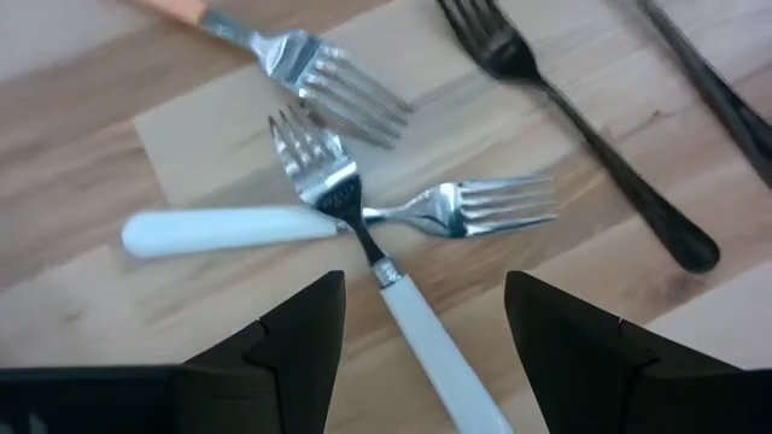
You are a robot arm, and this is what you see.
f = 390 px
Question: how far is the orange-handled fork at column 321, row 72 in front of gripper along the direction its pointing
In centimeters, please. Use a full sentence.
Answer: The axial distance from the jaws to the orange-handled fork at column 321, row 72 is 7.8 centimeters.

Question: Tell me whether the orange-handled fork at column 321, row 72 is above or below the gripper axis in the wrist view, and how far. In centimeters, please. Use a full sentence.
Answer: The end-effector-frame vertical offset from the gripper line to the orange-handled fork at column 321, row 72 comes out to 5.8 centimeters up.

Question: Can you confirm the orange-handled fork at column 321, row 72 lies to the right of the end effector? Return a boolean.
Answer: False

